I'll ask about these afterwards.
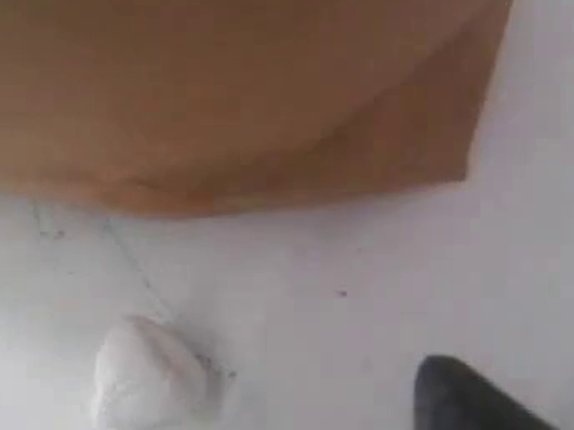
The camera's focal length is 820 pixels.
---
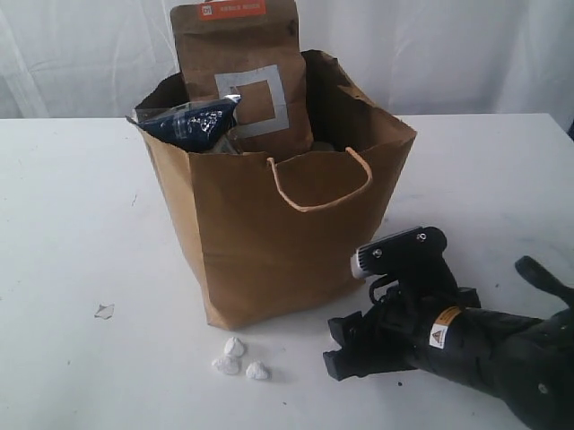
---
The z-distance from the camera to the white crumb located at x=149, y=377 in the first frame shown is 17 centimeters.
